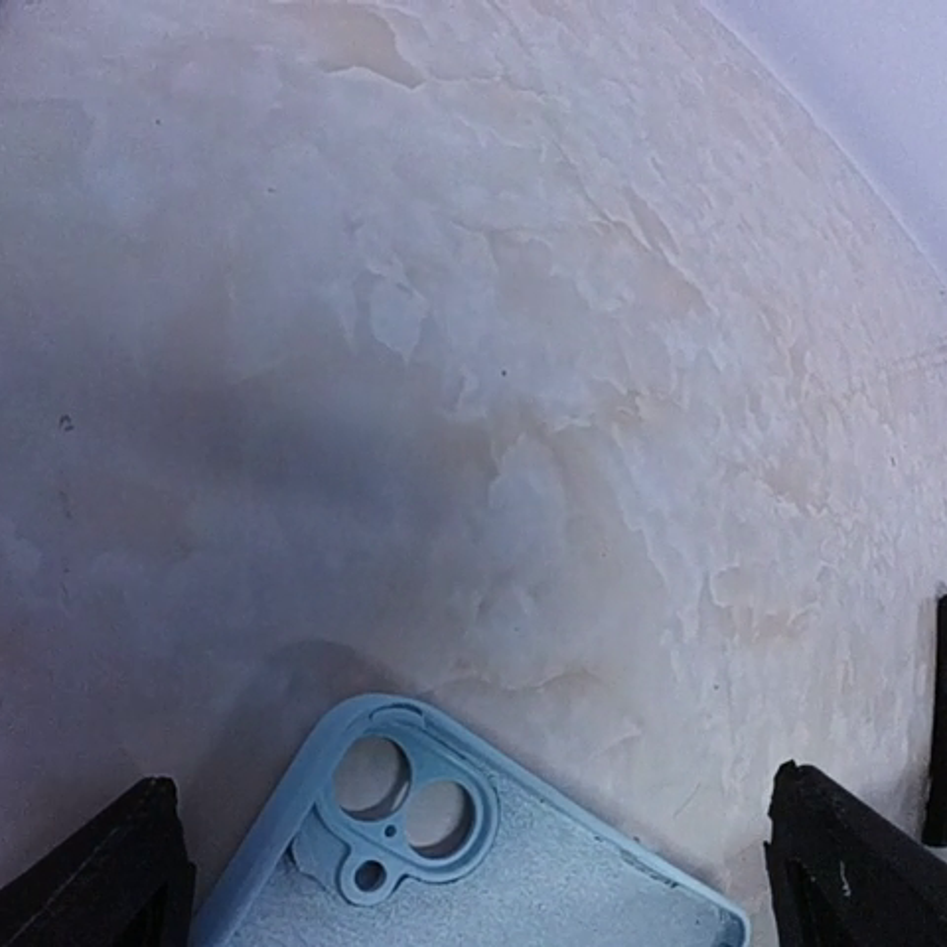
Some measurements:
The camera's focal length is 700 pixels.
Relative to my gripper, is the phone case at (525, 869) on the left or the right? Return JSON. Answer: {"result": "right"}
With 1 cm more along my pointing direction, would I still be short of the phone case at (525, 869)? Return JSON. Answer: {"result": true}
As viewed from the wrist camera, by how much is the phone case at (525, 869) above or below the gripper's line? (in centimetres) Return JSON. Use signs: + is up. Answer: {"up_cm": -5.0}
